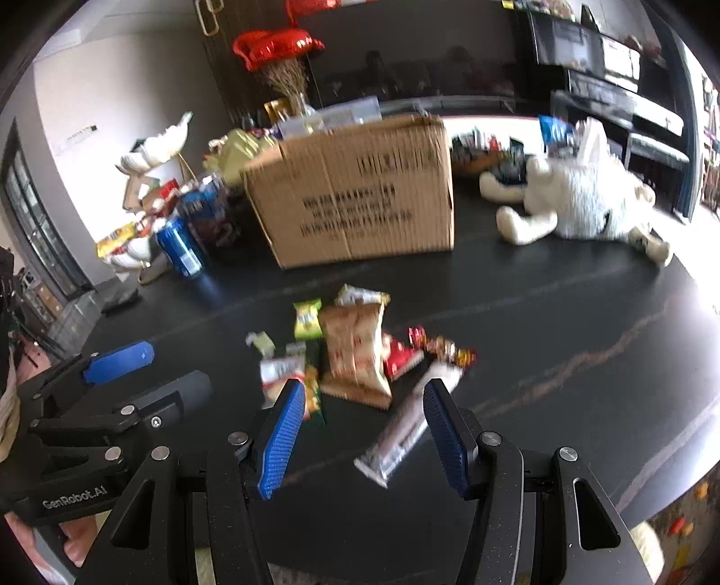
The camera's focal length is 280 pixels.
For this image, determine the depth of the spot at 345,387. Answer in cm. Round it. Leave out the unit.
22
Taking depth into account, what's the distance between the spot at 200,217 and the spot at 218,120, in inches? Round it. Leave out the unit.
131
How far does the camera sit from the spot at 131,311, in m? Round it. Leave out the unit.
0.42
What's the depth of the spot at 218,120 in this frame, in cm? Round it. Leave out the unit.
246
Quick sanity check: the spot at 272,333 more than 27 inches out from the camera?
no
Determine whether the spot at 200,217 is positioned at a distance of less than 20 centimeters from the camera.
no
